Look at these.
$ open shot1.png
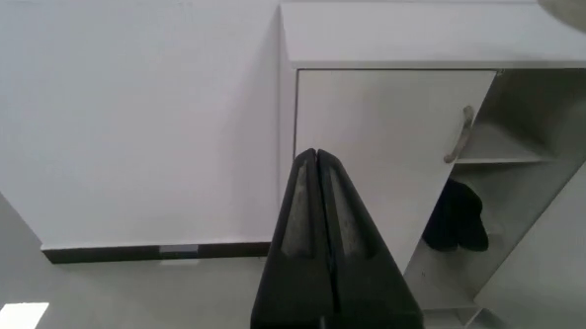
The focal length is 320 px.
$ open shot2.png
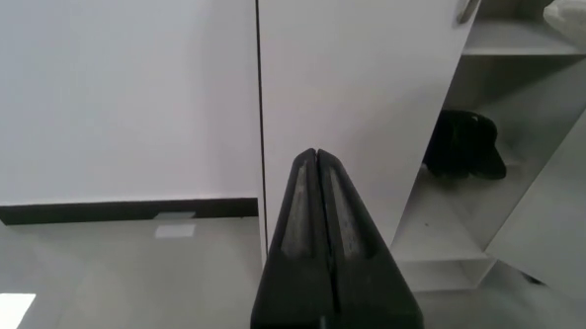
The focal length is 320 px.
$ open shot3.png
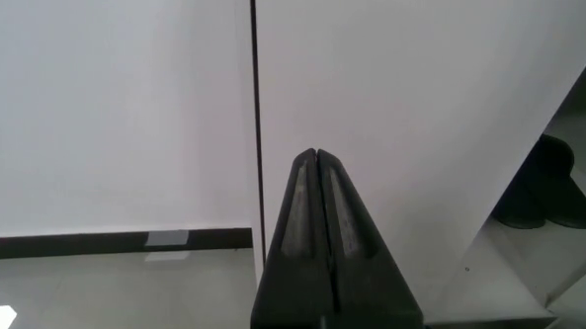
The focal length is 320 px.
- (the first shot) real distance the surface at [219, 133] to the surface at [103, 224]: 42.2 centimetres.
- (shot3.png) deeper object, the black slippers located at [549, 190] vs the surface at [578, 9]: The black slippers located at [549, 190].
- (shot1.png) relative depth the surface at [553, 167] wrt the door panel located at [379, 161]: 10.1 centimetres.
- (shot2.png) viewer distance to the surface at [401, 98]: 39.6 centimetres.
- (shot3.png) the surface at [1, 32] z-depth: 40.7 centimetres.
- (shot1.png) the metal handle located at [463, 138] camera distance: 41.3 centimetres.
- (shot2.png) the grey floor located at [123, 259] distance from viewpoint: 71.6 centimetres.
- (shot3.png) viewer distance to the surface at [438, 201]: 32.3 centimetres.
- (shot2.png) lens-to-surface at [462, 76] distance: 66.0 centimetres.
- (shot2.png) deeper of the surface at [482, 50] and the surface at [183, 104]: The surface at [183, 104].
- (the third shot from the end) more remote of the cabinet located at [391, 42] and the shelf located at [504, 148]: The shelf.
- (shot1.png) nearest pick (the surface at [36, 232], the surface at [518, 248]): The surface at [518, 248].
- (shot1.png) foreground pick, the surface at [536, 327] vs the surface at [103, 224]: The surface at [536, 327].
